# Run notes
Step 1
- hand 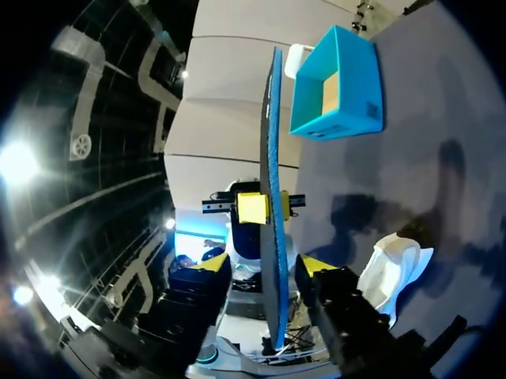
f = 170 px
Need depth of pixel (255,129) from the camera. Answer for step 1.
Estimated at 1.64 m.
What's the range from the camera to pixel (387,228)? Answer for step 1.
I'd estimate 0.29 m.
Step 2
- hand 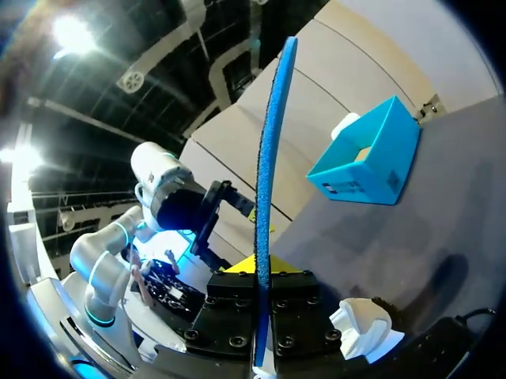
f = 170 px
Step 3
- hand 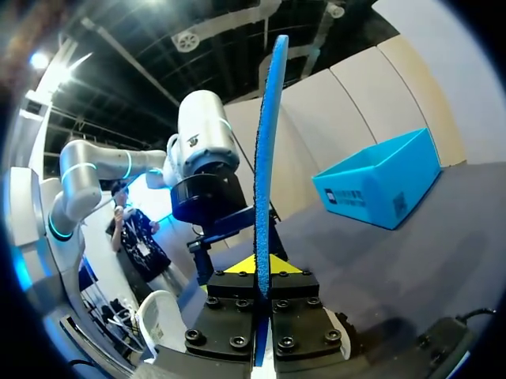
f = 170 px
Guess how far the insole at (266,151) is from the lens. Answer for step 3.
Its depth is about 0.08 m.
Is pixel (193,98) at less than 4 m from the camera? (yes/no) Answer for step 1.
Yes
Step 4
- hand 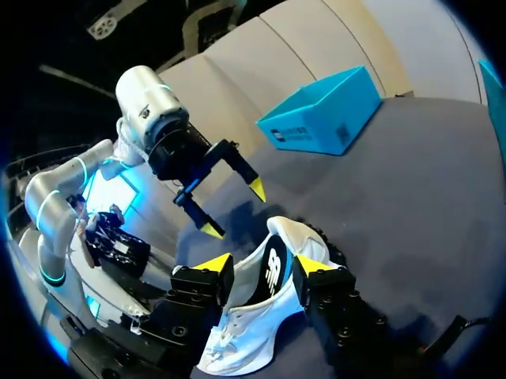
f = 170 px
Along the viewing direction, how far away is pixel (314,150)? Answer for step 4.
Close to 0.45 m.
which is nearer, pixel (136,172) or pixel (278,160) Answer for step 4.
Pixel (278,160), I think.
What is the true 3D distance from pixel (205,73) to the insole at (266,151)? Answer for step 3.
About 5.15 m, straight-line.
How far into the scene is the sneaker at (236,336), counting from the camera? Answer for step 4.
Its depth is about 0.12 m.
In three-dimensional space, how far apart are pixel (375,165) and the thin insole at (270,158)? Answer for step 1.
It comes to 0.37 m.
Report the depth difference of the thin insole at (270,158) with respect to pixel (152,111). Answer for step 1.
That's about -3.77 m.
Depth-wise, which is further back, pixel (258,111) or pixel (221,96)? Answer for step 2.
Pixel (221,96), I'd say.
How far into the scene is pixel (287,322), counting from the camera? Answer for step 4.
0.19 m.
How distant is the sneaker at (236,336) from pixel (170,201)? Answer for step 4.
1.98 m
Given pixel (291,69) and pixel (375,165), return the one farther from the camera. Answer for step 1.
The more distant is pixel (291,69).
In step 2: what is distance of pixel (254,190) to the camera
Close to 1.60 m.
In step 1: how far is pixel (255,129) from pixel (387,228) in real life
Around 1.59 m.
